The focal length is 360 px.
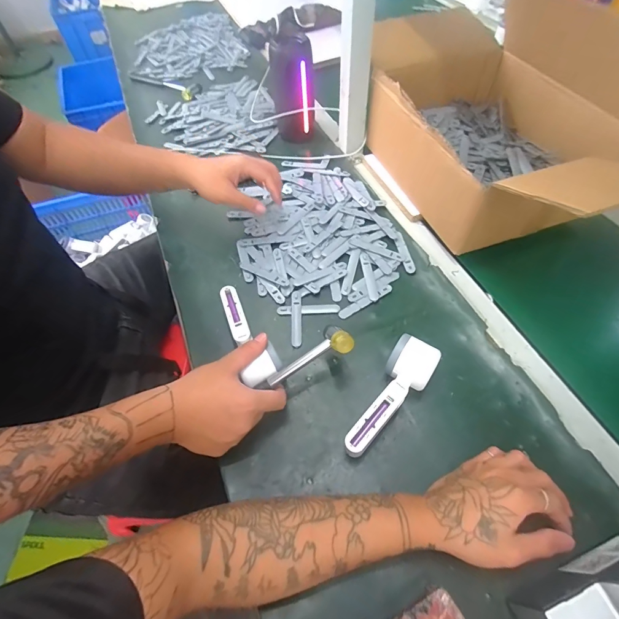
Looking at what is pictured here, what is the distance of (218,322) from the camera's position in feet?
1.820

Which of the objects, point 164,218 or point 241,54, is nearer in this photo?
point 164,218

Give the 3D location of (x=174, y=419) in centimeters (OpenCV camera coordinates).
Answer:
(-14.2, 11.5, 38.1)

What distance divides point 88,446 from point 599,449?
55.5cm

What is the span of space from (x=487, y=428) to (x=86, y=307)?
0.568 m

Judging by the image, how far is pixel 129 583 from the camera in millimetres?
270

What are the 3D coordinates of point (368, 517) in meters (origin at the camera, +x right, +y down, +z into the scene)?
(0.057, 0.203, 0.353)

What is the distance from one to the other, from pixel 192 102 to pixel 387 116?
1.751 feet

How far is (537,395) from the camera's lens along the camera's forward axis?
1.500 feet

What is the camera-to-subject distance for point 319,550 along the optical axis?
33.8 centimetres

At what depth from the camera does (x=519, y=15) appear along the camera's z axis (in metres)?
0.626

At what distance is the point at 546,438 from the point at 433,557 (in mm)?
194

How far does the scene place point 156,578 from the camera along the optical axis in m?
0.284

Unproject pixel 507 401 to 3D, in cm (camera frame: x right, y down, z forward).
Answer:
(25.3, 11.8, 46.2)

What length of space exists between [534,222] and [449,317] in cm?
21.5

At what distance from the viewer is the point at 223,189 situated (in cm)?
55.7

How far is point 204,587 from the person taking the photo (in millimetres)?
318

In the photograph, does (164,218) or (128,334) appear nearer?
(128,334)

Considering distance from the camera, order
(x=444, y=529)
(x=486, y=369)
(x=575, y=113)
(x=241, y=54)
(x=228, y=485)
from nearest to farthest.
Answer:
(x=444, y=529) < (x=228, y=485) < (x=486, y=369) < (x=575, y=113) < (x=241, y=54)

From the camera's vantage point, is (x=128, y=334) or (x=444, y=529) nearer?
(x=444, y=529)

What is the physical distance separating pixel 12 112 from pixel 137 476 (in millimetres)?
527

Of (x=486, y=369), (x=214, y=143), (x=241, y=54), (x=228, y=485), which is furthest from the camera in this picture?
(x=241, y=54)

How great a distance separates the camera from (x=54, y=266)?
0.488 metres
